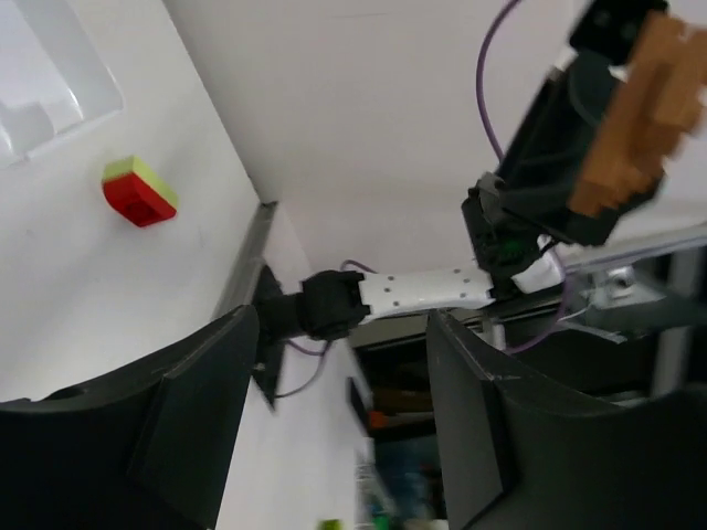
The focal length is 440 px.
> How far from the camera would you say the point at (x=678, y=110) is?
around 12.6cm
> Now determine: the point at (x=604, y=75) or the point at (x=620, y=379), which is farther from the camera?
the point at (x=620, y=379)
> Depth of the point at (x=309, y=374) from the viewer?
around 75.9cm
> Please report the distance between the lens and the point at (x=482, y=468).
around 8.0cm
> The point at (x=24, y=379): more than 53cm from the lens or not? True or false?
false
